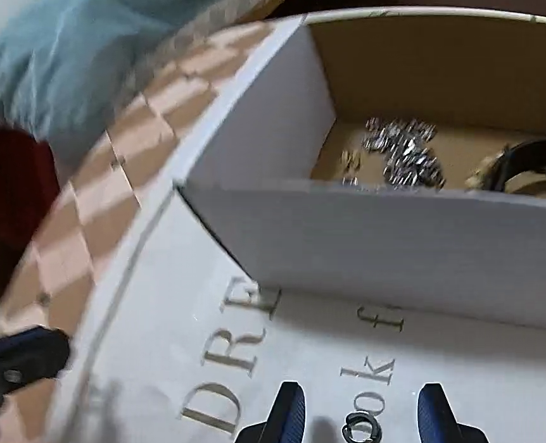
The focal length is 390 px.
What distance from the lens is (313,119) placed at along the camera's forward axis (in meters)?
0.206

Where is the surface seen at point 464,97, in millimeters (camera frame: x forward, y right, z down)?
(183, 96, -70)

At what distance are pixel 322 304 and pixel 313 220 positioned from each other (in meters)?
0.057

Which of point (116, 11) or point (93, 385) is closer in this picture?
point (93, 385)

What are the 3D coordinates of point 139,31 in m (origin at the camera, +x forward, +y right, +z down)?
(0.430, -0.176, -0.241)

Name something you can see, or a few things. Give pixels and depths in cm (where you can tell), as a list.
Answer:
- silver chain [405, 156]
- white cardboard box [465, 251]: 9.9 cm

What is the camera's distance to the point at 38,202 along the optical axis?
529mm

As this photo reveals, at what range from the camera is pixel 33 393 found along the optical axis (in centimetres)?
19.6

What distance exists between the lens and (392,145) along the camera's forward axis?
0.659ft

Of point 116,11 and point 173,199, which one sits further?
point 116,11

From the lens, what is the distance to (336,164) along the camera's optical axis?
8.14 inches

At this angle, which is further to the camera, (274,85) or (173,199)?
(173,199)

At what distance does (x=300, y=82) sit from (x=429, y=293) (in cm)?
12.1

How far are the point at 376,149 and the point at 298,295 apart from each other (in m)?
0.092

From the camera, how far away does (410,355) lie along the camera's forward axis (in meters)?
0.132

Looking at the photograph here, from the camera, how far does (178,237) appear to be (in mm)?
220

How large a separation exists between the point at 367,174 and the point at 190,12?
0.484 meters

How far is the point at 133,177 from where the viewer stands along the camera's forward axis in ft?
0.925
